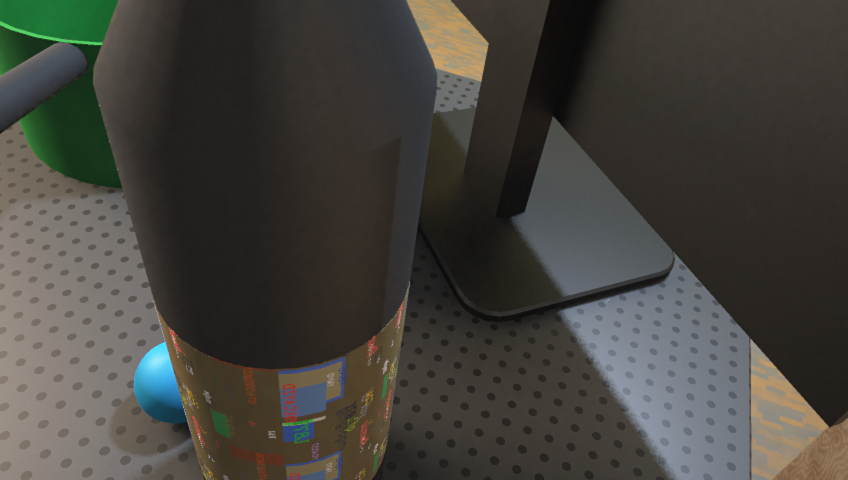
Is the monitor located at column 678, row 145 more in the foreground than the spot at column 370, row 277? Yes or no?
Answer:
No
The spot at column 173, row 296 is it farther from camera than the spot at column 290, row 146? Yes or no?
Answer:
Yes
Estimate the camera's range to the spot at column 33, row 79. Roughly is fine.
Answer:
347 mm
